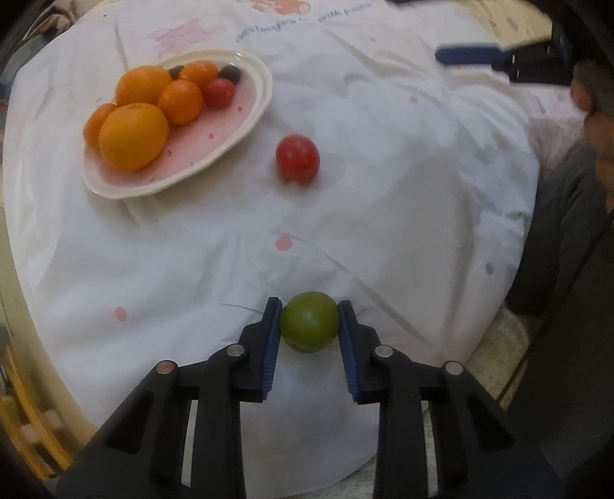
1. What's the grasp width for the red cherry tomato at (297, 154)?
Somewhere near 3.2 centimetres.
2. How far away does the red cherry tomato at (297, 154) sit from the point where this was shot?
Around 15.2 centimetres.
3. I'm trying to tell which is farther from the camera, the green fruit at (310, 319) or the white plate.
The white plate, I'd say.
